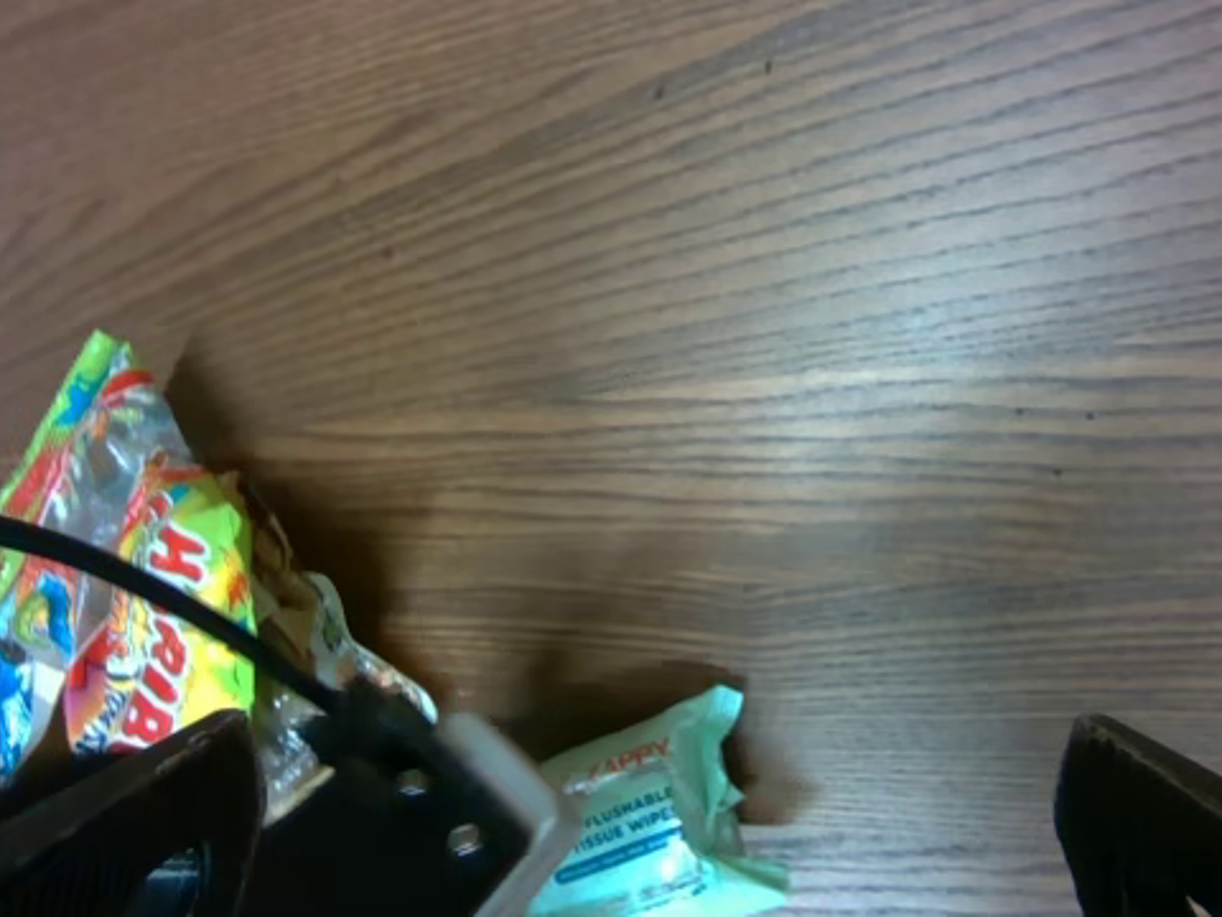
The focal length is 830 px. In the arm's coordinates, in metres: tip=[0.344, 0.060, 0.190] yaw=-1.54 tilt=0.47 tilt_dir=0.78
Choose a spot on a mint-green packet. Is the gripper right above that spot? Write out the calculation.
Mint-green packet: pixel (658, 864)
Going straight down, the gripper lands at: (846, 508)
Offset right in the picture ≈ -0.054 m
Offset up in the picture ≈ -0.117 m
Picture right, in the arm's axes = (cos(yaw), sin(yaw)) = (cos(-1.54), sin(-1.54)) = (0.031, -1.000)
Picture up, in the arm's axes = (-sin(yaw), cos(yaw)) = (1.000, 0.031)
Move = offset right · picture right + offset up · picture up = -0.054 · (0.031, -1.000) + (-0.117) · (1.000, 0.031) = (-0.119, 0.050) m
Target = tip + move = (0.344, 0.060) + (-0.119, 0.050) = (0.225, 0.110) m
Length of the move = √((-0.119)² + 0.050²) = 0.129 m
Lined up (within 0.02 m)? 0.129 ≥ 0.02, so no
